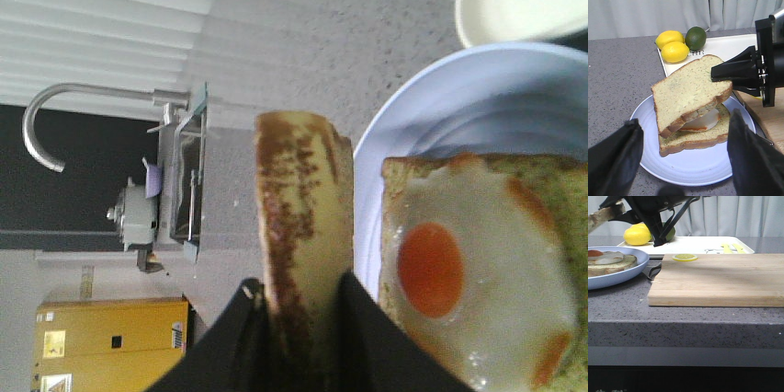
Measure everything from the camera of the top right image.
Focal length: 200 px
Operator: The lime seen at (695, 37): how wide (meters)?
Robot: About 0.061 m, judging by the image.
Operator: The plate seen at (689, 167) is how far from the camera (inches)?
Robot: The camera is 12.7 in from the plate seen at (689, 167).
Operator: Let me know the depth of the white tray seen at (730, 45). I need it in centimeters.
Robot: Depth: 67.2 cm.
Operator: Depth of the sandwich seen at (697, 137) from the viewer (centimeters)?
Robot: 34.5 cm.
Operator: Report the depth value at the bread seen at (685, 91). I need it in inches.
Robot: Depth: 12.5 in.
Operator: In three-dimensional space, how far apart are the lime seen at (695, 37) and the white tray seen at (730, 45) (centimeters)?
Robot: It comes to 13.8 cm.
